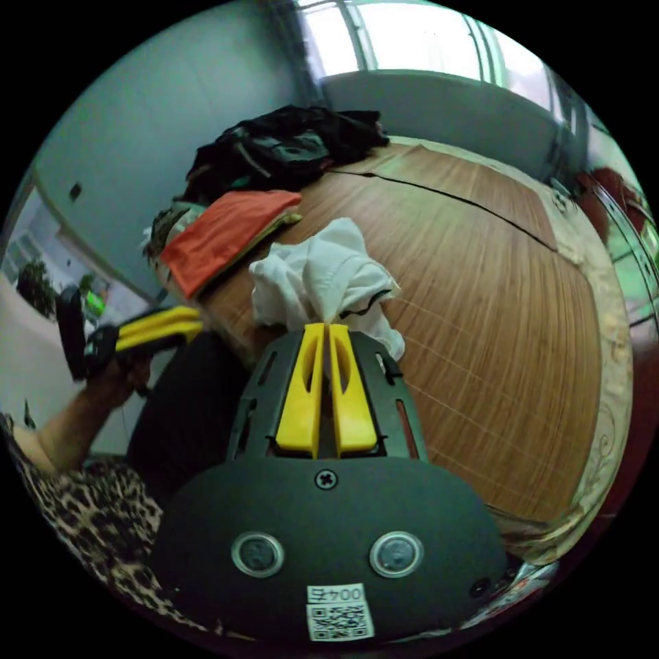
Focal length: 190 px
From where the picture was taken, the spot at pixel (201,432) is about 38 cm away.
The camera is separated from the spot at pixel (348,194) by 66 cm.
Between the spot at pixel (330,173) and the spot at pixel (296,211), the object deeper in the scene is the spot at pixel (330,173).
